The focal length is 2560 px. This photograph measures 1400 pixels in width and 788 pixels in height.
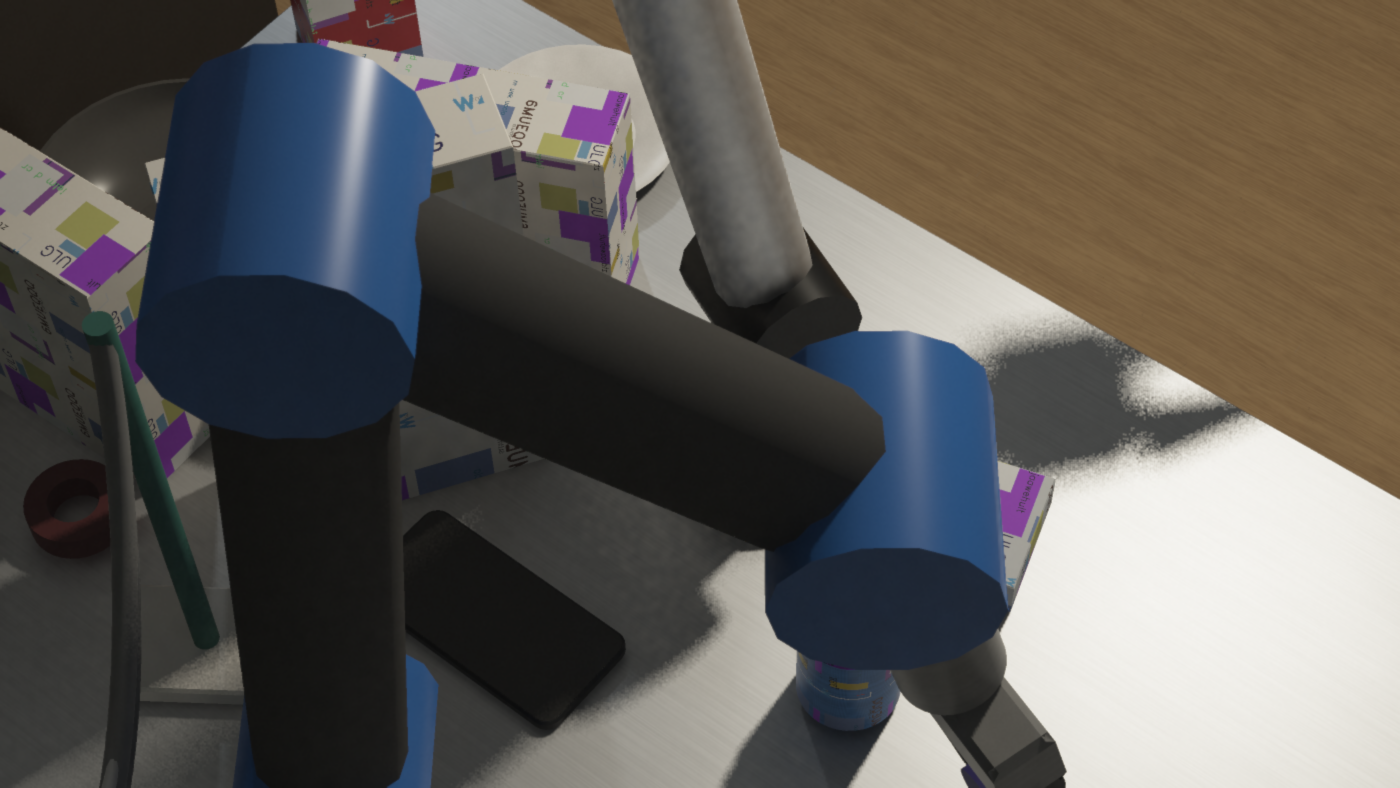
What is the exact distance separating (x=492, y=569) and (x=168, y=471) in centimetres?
21.7

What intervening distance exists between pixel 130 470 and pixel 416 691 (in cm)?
18.3

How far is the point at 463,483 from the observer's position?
1577 mm

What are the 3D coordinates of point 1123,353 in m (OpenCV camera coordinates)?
(0.269, -0.026, 1.626)

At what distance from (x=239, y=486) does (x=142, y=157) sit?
749mm

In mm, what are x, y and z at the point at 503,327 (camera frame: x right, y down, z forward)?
(-73, -25, 947)

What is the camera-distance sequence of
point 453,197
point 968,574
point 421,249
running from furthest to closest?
point 453,197 → point 968,574 → point 421,249

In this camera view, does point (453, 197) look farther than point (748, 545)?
No

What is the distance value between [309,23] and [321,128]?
0.831 meters

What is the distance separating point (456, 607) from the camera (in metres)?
1.516

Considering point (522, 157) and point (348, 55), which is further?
point (522, 157)

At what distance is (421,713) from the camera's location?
129.1cm

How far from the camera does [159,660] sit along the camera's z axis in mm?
1491

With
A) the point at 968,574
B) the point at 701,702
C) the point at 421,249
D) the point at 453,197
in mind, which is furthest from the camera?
the point at 701,702

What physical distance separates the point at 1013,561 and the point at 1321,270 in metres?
1.044

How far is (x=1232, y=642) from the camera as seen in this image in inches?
59.13

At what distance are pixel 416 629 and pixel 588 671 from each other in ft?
0.348

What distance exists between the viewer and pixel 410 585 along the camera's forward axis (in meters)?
1.525

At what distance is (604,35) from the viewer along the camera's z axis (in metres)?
2.637

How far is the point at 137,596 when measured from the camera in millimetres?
1317

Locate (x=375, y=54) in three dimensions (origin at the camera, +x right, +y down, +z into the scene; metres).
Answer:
(-0.199, -0.208, 1.571)

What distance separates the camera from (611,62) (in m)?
1.762
